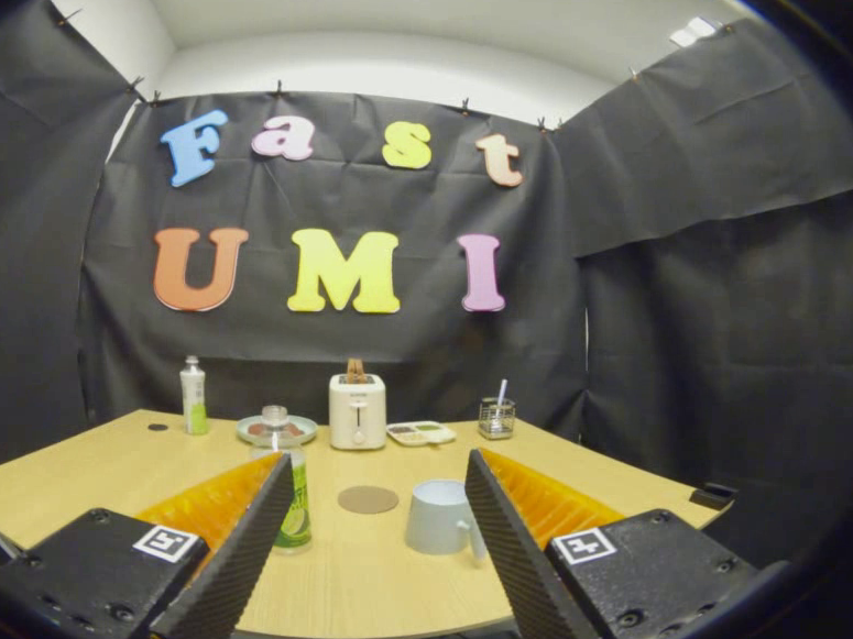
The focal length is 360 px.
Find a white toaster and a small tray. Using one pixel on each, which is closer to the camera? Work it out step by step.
White toaster: at (357, 411), depth ~ 74.2 cm
Small tray: at (420, 432), depth ~ 84.0 cm
Depths: 74.2 < 84.0
Closer to the camera: white toaster
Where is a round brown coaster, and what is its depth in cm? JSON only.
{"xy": [368, 499], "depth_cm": 48.9}
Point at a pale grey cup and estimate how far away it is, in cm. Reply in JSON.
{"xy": [436, 516], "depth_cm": 33.4}
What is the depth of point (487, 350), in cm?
112.1
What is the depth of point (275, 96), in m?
1.085
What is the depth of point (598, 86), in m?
1.316
